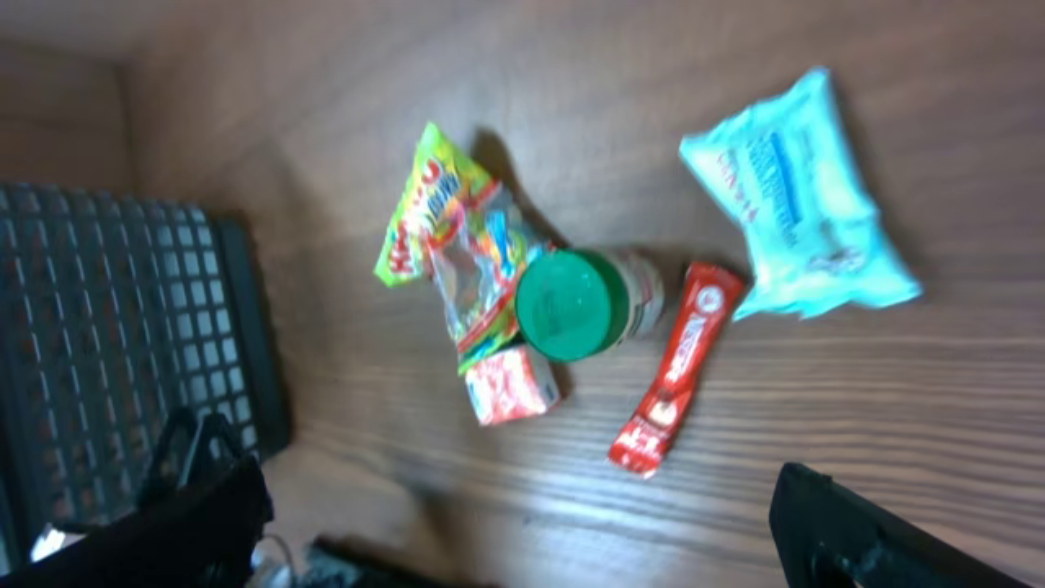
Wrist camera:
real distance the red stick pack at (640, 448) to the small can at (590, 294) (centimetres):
12.9
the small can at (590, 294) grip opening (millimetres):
59
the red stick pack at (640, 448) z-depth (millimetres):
357
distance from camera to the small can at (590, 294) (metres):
0.294
